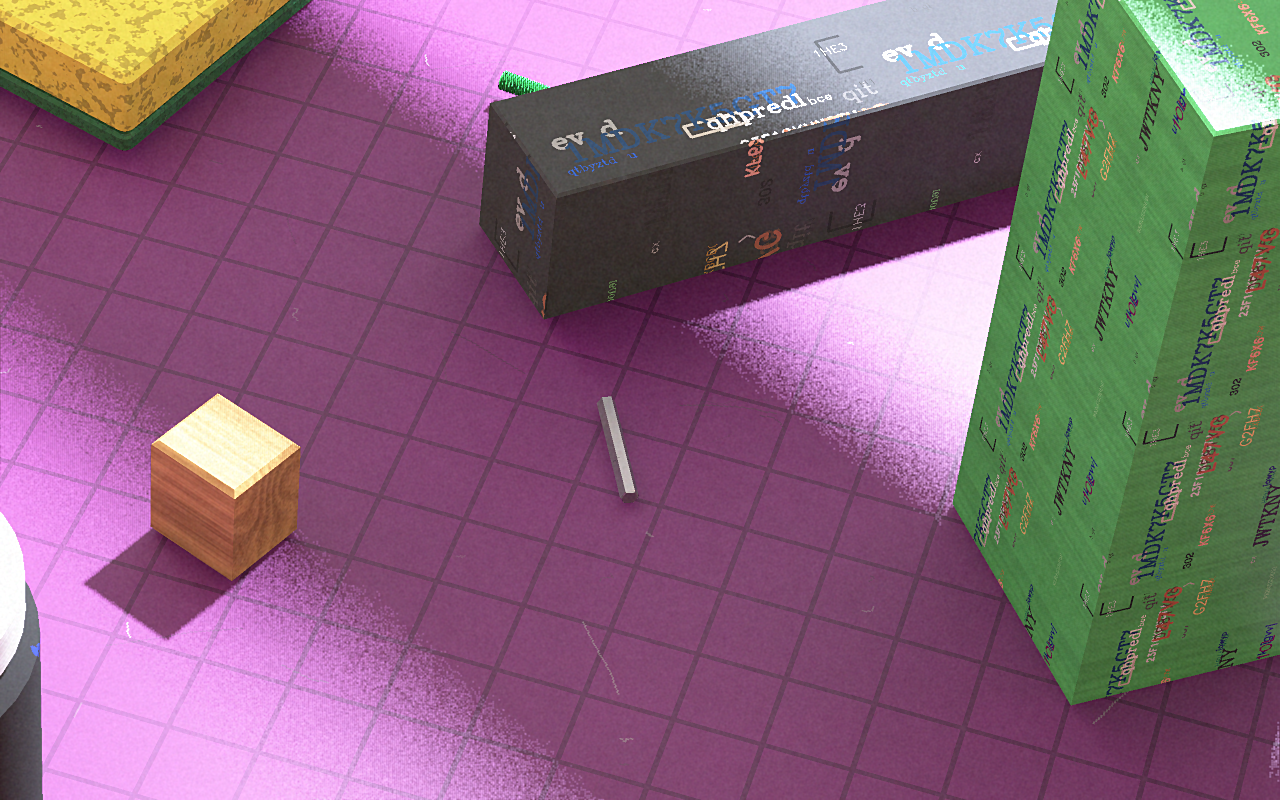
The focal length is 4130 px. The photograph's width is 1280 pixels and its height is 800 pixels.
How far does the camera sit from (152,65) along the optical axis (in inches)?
44.62

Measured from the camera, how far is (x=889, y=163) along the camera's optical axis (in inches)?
44.69

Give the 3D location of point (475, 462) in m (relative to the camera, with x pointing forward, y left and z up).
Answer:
(1.072, 0.043, -0.016)

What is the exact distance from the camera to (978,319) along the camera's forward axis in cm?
112.9

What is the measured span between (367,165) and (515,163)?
0.07 metres

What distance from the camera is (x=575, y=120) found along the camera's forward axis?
110.2 cm

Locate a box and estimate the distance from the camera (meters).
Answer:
(759, 145), 1.104 meters

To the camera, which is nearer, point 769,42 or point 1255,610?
point 1255,610

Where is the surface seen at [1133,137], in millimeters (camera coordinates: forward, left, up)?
(935, -112, 59)

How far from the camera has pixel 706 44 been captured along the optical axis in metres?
1.20

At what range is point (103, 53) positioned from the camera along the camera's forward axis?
113.2cm

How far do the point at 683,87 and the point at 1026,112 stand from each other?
0.331 feet

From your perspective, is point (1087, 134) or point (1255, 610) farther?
point (1255, 610)

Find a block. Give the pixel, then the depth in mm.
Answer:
(224, 486), 1014 mm

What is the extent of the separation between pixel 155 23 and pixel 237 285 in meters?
0.08

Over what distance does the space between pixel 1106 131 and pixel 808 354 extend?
0.600ft

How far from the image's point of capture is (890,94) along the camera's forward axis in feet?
3.68

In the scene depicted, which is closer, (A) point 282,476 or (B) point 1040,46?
(A) point 282,476

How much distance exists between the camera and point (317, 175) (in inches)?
45.10
